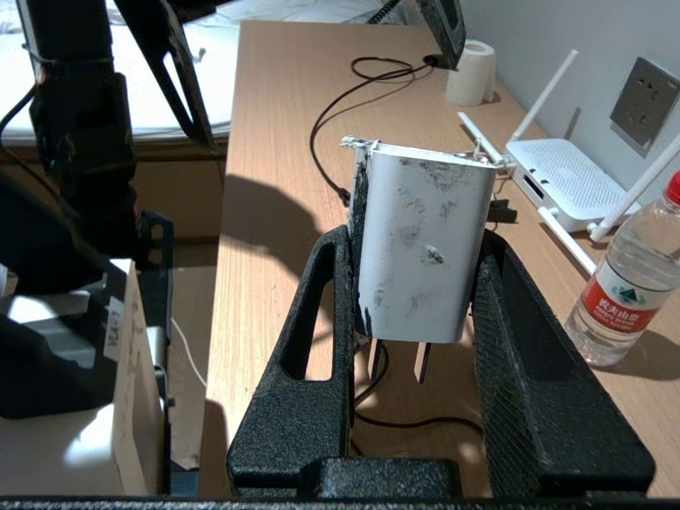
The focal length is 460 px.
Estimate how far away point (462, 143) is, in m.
0.79
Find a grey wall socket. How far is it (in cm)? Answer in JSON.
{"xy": [647, 102], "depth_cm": 64.4}
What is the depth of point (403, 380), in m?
0.43
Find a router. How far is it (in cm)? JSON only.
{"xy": [562, 177], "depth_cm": 67.7}
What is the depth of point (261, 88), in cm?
91.0
